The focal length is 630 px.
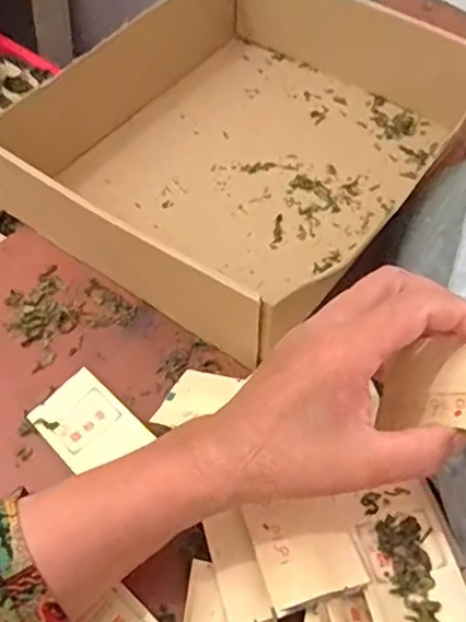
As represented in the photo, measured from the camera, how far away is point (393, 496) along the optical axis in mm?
357

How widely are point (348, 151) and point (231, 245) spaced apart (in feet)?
0.485

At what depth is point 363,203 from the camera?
0.532 meters

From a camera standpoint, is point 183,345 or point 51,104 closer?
point 183,345

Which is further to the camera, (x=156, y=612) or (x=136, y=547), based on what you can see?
(x=156, y=612)

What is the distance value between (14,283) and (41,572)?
25.5 centimetres

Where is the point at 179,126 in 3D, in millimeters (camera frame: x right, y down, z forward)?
(-49, -169, 585)

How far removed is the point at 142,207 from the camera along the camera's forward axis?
20.86 inches

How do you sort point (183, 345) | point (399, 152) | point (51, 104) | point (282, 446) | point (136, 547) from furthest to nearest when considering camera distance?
point (399, 152), point (51, 104), point (183, 345), point (136, 547), point (282, 446)

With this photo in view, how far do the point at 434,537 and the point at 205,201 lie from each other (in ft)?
1.043

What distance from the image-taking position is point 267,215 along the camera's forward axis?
523 millimetres

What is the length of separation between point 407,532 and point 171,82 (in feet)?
1.515

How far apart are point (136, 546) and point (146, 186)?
323 mm

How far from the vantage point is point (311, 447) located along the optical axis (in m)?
0.278

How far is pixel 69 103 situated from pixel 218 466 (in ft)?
1.175

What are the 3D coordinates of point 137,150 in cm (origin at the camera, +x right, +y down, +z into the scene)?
(-8.6, -14.4, 57.1)

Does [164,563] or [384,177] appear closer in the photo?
[164,563]

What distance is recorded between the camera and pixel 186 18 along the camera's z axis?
0.588 meters

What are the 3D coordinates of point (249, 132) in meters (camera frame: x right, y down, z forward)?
(0.015, -0.161, 0.579)

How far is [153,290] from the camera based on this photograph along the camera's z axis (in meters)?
0.494

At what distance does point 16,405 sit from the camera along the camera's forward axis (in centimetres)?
43.7

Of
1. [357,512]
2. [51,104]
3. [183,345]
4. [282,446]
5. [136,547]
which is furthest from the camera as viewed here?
[51,104]

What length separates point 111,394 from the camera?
17.04 inches
